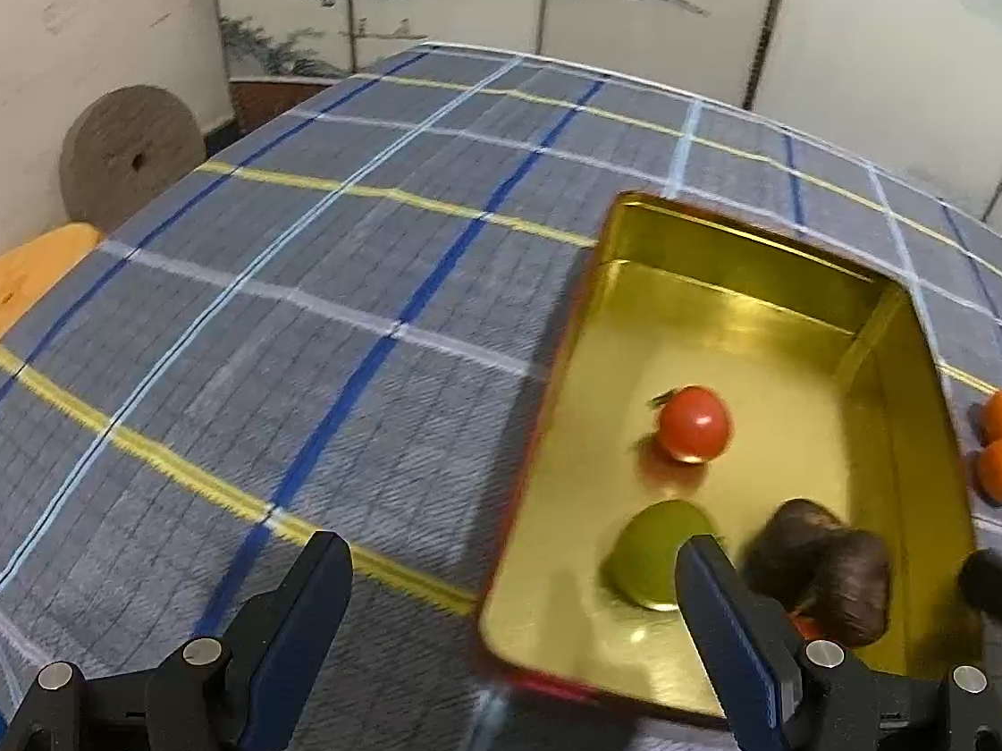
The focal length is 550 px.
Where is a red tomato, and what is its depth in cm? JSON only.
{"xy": [694, 424], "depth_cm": 20.6}
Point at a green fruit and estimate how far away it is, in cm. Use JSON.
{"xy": [640, 565], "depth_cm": 16.9}
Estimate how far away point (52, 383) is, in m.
0.23
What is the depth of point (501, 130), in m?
0.41
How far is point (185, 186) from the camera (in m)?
0.35
